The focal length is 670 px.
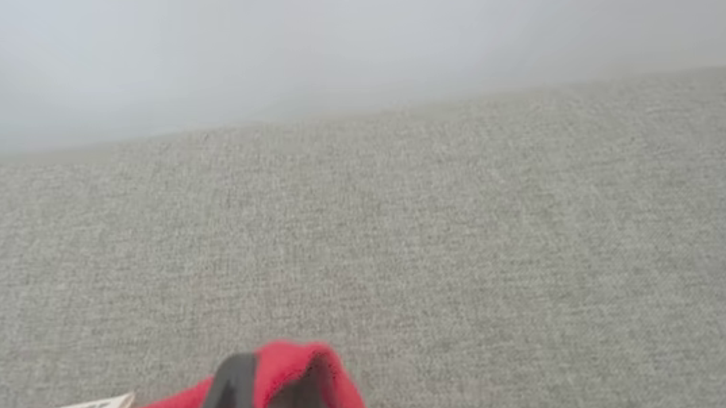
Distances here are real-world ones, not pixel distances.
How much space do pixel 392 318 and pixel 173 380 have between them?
5.6cm

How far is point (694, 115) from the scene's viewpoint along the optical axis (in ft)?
0.748

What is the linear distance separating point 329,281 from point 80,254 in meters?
0.079

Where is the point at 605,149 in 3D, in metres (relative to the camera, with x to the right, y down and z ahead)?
(0.073, -0.015, 0.215)

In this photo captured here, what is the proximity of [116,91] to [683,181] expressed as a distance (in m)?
0.294

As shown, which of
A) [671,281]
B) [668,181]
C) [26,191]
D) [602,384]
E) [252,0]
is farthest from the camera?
[252,0]

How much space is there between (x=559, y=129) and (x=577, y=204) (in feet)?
0.131

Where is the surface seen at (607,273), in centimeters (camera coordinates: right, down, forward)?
(6.2, 1.8, 17.2)

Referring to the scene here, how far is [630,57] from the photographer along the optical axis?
40.7 centimetres

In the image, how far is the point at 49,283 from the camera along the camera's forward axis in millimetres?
183

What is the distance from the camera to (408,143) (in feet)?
0.748

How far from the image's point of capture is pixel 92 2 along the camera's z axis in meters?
0.348

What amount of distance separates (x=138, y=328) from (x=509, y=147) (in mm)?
127

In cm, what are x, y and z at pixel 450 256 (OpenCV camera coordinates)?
(2.4, 1.4, 18.0)

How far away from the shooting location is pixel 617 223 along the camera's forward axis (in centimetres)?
18.7

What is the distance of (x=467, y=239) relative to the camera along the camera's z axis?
0.185m

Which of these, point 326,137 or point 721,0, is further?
point 721,0

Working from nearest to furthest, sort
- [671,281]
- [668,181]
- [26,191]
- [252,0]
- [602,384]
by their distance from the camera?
[602,384], [671,281], [668,181], [26,191], [252,0]

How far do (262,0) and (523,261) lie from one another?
23.7 cm

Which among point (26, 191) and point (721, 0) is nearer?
point (26, 191)

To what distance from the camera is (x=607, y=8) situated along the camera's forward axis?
1.274ft

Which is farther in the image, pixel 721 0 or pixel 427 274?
pixel 721 0

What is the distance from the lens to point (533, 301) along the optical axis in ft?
0.543
